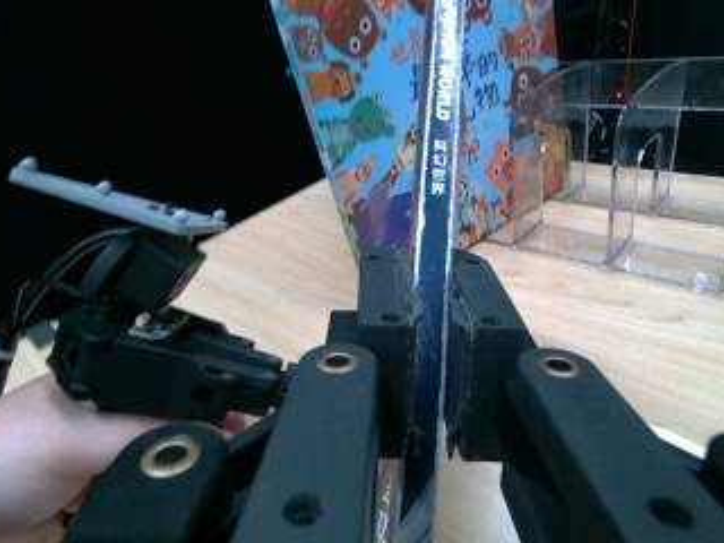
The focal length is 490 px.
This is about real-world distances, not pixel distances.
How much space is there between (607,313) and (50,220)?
3.513 feet

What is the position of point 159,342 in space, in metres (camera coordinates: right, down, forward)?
(-0.086, 0.030, 0.212)

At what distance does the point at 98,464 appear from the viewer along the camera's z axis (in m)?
0.199

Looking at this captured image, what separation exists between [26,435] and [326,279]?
279mm

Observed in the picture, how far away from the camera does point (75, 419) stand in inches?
7.85

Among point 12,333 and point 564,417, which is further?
point 12,333

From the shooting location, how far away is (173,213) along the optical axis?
0.213 m

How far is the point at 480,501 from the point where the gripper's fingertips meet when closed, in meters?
0.172

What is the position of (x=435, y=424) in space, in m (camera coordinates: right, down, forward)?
(0.013, 0.027, 0.087)

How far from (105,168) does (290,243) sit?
75.6 cm

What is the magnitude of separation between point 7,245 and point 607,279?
1081mm

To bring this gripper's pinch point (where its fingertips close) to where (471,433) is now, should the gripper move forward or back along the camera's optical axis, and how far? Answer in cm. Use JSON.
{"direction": "back", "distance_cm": 3.0}

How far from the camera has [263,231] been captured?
0.564m

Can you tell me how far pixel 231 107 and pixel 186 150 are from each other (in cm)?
16.0

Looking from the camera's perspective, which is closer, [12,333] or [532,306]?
[12,333]

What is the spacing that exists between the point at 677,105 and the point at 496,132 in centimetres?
14.8

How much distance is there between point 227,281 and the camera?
1.580 ft

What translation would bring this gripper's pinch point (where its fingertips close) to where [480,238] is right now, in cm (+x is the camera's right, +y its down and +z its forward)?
(9.8, -3.7, 34.0)

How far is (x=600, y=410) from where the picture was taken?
0.061 meters

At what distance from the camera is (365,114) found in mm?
353

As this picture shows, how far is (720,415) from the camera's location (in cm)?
25.0

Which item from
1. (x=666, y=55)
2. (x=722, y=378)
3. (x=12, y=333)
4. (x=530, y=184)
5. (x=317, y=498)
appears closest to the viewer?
(x=317, y=498)

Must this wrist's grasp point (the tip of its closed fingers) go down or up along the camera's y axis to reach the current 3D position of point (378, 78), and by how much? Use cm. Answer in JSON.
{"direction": "up", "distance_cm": 14.5}

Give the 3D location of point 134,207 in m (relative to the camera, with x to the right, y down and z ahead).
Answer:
(-0.097, -0.028, 0.213)

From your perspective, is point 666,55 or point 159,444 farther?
point 666,55

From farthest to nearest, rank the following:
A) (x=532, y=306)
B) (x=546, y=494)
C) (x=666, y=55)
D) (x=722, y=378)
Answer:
(x=666, y=55)
(x=532, y=306)
(x=722, y=378)
(x=546, y=494)

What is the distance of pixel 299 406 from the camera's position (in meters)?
0.061
